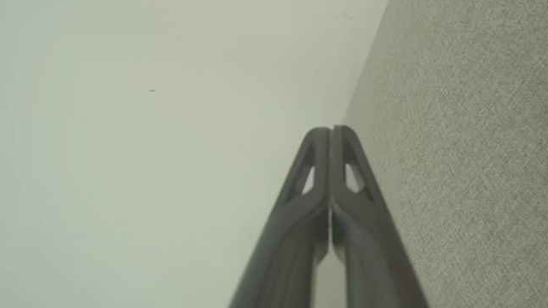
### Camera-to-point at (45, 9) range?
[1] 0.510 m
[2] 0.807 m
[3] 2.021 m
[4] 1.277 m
[1] 0.510 m

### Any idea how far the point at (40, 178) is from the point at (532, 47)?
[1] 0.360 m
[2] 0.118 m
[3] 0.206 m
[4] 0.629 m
[4] 0.629 m

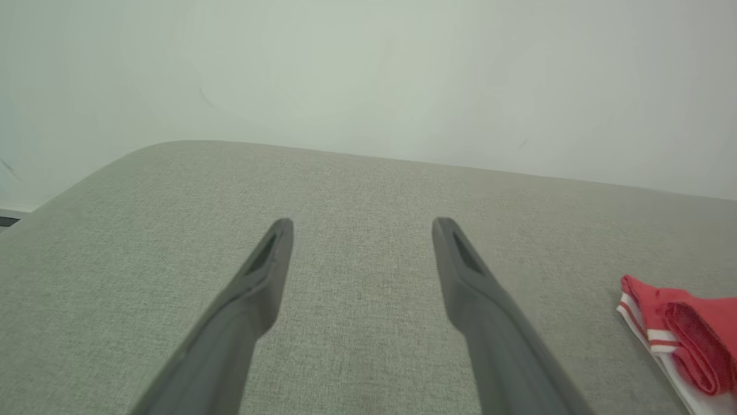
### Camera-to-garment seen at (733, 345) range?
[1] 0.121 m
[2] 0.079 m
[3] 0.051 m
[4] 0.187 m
[4] 0.187 m

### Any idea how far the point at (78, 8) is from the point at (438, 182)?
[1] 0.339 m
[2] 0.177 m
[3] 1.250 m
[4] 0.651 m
[4] 0.651 m

